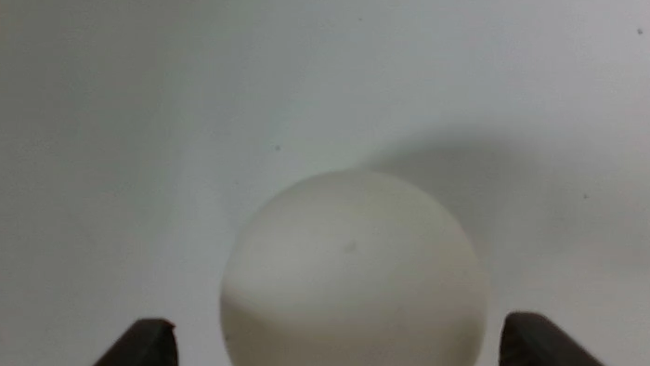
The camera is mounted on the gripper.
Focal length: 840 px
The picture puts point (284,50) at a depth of 14.6 centimeters.
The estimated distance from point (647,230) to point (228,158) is 7.4 centimeters.
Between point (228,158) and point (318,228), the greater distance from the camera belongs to point (228,158).
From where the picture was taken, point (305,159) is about 14.7 centimeters away.
